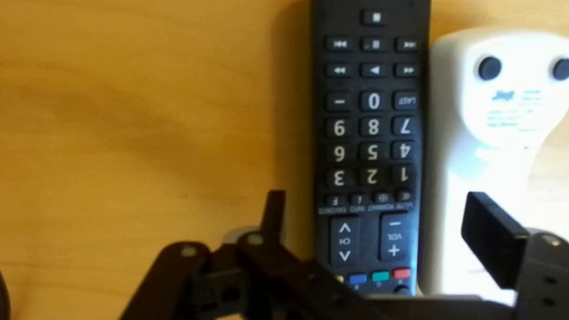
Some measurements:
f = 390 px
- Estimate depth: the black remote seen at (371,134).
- 0.159m.
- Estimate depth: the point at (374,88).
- 0.157m.
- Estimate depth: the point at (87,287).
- 0.181m.
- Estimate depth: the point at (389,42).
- 0.155m.
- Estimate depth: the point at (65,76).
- 0.162m.
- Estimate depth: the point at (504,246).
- 0.127m.
